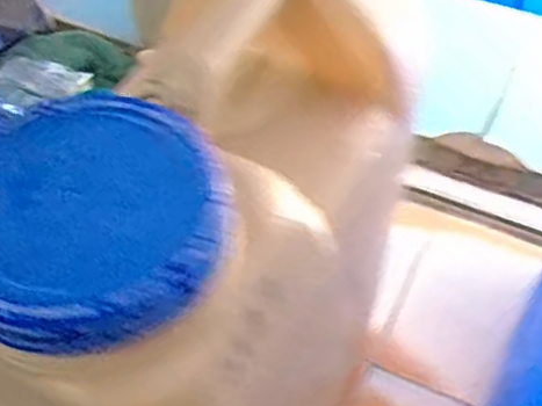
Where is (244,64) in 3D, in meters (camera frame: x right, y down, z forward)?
(-0.016, -0.081, 0.430)

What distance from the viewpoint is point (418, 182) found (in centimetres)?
89.2

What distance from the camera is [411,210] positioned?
849mm

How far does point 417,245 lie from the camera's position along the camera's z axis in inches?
31.81

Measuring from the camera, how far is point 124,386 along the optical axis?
283mm

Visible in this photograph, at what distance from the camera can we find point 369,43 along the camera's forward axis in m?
0.44

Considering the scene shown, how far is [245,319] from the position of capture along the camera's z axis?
1.039 feet

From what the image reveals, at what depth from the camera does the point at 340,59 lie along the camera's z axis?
1.491 ft

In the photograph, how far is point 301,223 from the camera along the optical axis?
0.36m

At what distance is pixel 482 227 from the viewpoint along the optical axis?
2.692ft

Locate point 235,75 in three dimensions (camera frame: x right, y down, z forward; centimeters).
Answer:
(-2.1, -7.3, 42.6)
